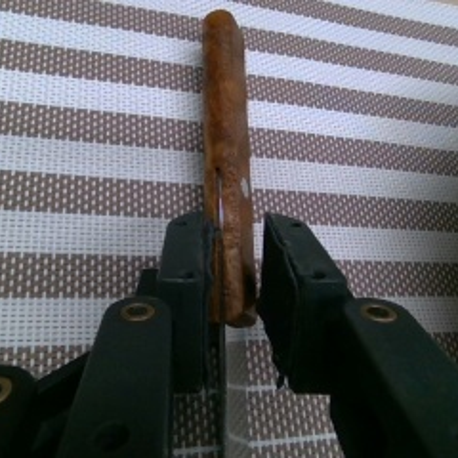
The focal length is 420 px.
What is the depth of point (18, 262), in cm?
10.2
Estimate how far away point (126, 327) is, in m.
0.07
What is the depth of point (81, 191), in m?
0.11
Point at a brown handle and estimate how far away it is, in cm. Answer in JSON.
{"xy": [226, 168], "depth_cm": 10.0}
